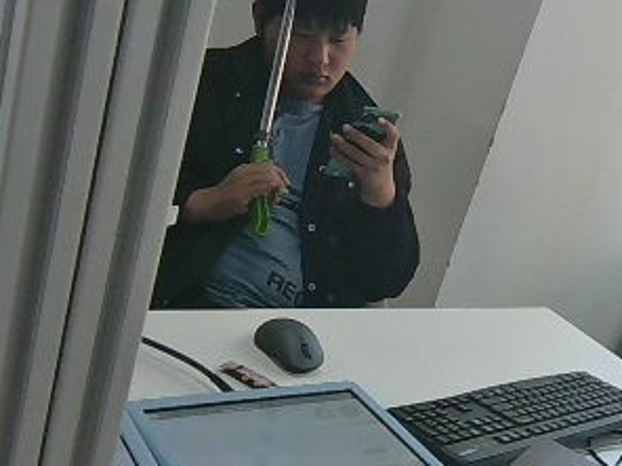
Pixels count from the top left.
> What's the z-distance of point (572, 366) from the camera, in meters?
1.335 m
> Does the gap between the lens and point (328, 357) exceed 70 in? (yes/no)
no
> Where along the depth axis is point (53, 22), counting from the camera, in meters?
0.337 m
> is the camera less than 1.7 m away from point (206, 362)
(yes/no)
yes
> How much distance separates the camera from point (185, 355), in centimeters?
112.0 cm
